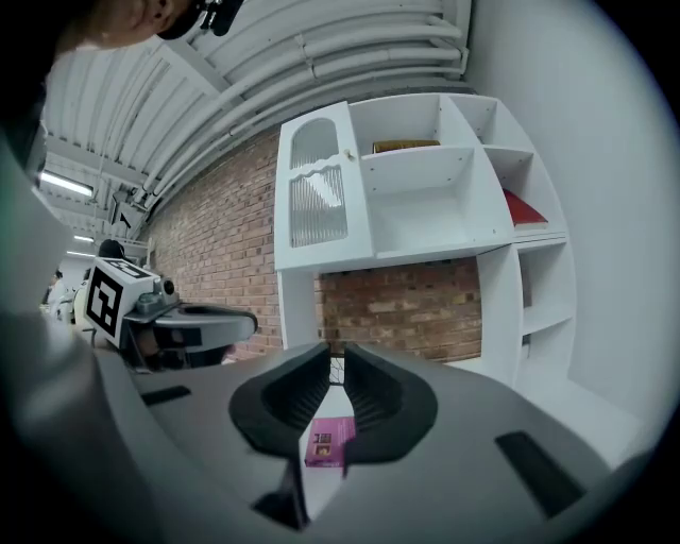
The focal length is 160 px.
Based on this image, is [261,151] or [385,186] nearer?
[385,186]

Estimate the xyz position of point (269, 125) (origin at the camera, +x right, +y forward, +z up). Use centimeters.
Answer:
(-59.7, 103.0, 120.9)

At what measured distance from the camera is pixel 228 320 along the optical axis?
140 millimetres

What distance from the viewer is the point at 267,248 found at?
88.1cm

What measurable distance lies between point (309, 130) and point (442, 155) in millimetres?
500

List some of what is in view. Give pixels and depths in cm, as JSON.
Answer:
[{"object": "door", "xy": [320, 198], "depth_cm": 46.7}]

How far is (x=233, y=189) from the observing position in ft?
3.398

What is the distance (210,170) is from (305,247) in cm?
168.5

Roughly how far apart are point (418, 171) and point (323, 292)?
2.130ft

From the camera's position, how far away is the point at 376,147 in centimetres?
42.5

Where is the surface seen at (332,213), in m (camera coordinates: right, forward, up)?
(-0.023, 0.451, 0.161)

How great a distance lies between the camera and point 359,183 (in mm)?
422

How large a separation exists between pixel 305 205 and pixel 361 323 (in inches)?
21.31

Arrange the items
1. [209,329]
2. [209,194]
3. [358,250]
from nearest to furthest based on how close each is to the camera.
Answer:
[209,329] < [358,250] < [209,194]

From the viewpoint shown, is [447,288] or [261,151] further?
[261,151]

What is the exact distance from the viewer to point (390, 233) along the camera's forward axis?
64.3cm

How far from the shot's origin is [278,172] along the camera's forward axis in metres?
0.511

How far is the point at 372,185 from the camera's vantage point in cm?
58.7
